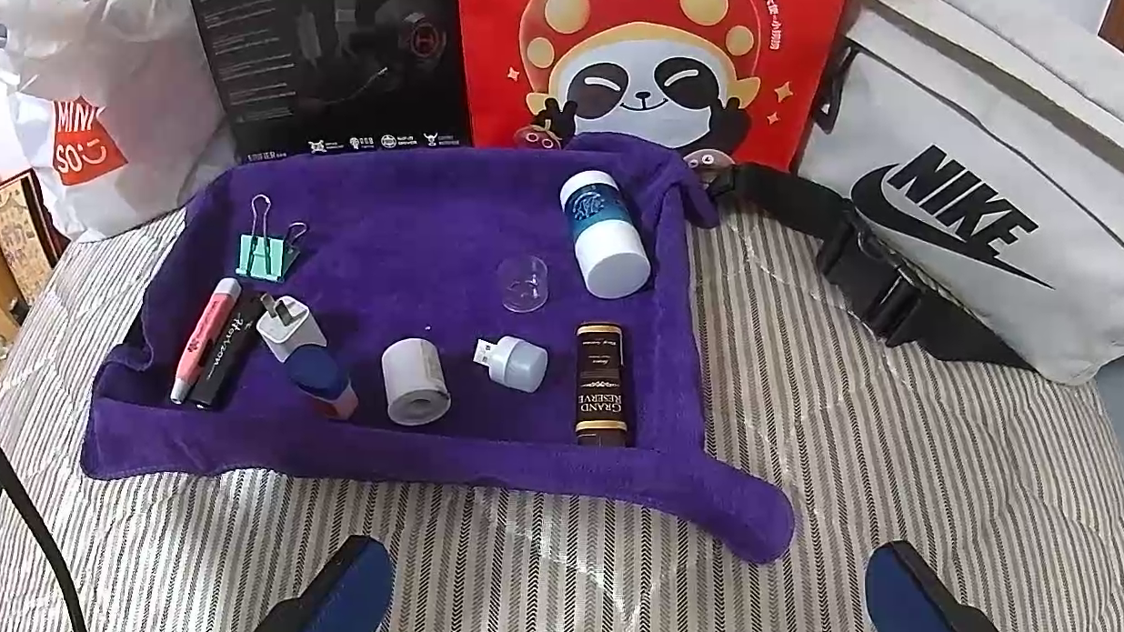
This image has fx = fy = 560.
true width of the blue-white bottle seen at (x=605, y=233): 3.4 cm
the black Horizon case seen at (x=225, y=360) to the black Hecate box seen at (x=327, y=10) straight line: 23.4 cm
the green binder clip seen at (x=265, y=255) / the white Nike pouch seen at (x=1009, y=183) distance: 45.2 cm
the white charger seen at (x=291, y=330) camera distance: 24.8 cm
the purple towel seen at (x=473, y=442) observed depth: 22.0 cm
